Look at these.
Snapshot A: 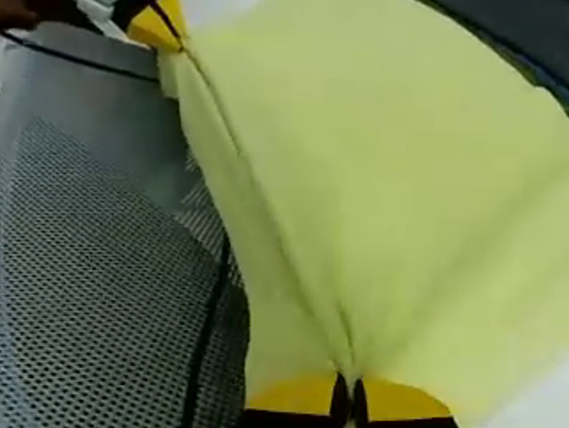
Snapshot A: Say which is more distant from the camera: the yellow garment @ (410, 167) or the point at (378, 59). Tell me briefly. The point at (378, 59), I'd say.
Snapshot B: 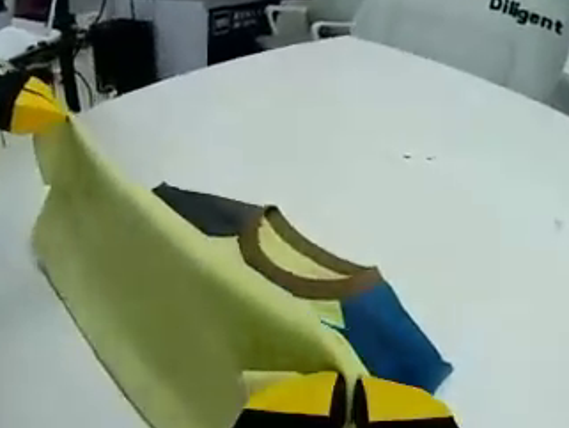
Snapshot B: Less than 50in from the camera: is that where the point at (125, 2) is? no
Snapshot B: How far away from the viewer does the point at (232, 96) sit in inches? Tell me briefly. Looks like 24.5in.
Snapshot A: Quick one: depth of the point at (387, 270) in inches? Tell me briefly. 5.4in from the camera.
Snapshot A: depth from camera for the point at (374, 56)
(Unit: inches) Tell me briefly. Maybe 8.1in.
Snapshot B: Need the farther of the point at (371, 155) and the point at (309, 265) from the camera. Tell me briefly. The point at (371, 155) lies farther out.
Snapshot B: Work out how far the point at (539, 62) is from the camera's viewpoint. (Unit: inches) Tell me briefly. I'd estimate 76.3in.
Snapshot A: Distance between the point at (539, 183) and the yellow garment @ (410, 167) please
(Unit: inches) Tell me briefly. Straight line: 2.4in.
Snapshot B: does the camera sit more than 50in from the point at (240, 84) no
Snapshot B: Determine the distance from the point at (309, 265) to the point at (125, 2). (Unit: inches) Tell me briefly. Around 114.8in.
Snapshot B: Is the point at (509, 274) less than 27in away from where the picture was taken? yes
